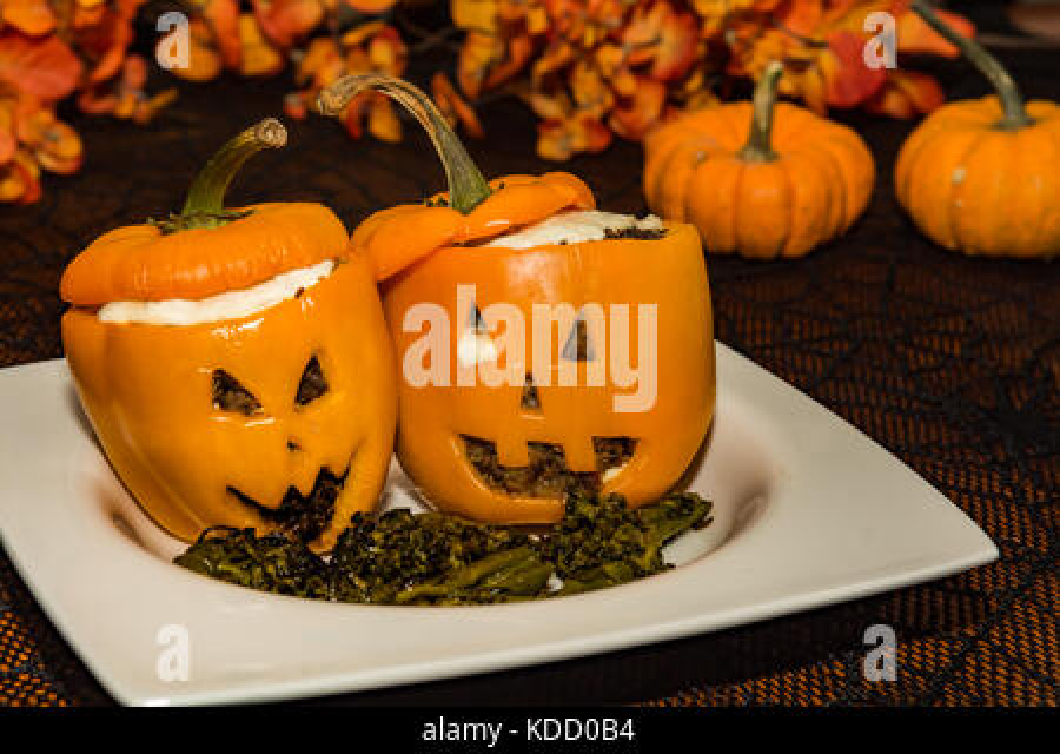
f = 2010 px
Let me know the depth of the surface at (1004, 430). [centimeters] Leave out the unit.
55.5
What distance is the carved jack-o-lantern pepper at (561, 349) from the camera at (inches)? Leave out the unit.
18.8
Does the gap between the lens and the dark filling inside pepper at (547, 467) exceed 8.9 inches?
Yes
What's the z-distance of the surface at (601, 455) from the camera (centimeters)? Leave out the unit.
49.4
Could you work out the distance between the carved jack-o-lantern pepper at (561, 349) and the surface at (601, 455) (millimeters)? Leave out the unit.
32
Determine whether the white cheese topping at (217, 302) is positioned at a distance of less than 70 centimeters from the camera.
Yes
